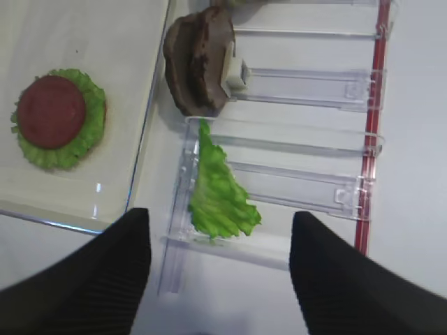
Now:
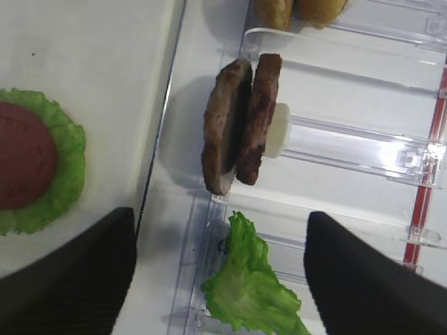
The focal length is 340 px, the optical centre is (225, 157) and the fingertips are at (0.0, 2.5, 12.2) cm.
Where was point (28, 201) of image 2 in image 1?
[65, 142]
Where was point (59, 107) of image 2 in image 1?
[89, 78]
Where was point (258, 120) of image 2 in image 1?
[198, 37]
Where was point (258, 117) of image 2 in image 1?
[198, 35]
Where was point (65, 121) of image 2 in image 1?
[92, 86]
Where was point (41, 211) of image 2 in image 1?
[73, 150]
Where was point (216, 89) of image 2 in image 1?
[172, 24]
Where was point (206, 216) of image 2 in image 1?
[191, 152]
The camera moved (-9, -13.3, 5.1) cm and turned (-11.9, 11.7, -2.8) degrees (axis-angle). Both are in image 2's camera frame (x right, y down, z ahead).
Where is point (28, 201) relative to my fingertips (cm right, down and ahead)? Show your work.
In image 1: (65, 142)
Lens distortion: small
Without the rotation = (65, 142) rotated by (11.9, -11.7, 2.8) degrees = (-36, 51)
Disparity in y = 51 − 201 = -150 px
Pixels from centre = 51 − 157 = -106 px
Depth = (focal length × move down − pixels from centre × move ahead) ÷ disparity = (340 × (-13.3) − (-106) × 5.1) ÷ (-150) = (-4522 − (-540.6)) ÷ (-150) = -3981.4 ÷ (-150) = 26.5 cm
Right of the camera ≈ -15.2 cm
Down from the camera ≈ 3.4 cm
From the fingertips = (right, down, depth) − fingertips = (-15.2, 3.4, 26.5) − (0.0, 2.5, 12.2) = (-15.2, 0.9, 14.3) cm
Between the fingers? no
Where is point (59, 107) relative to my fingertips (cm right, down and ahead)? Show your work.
In image 1: (89, 78)
Lens distortion: small
Without the rotation = (89, 78) rotated by (11.9, -11.7, 2.8) degrees = (-9, -27)
Disparity in y = -27 − 107 = -134 px
Pixels from centre = -27 − 157 = -184 px
Depth = (focal length × move down − pixels from centre × move ahead) ÷ disparity = (340 × (-13.3) − (-184) × 5.1) ÷ (-134) = (-4522 − (-938.4)) ÷ (-134) = -3583.6 ÷ (-134) = 26.7 cm
Right of the camera = (x − centre x) × depth ÷ focal length = (59 − 225) × 26.7 ÷ 340 = -13.0 cm
Down from the camera = (y − centre y) × depth ÷ focal length = (107 − 157) × 26.7 ÷ 340 = -3.9 cm
From the fingertips = (right, down, depth) − fingertips = (-13.0, -3.9, 26.7) − (0.0, 2.5, 12.2) = (-13.0, -6.4, 14.5) cm
Between the fingers? no
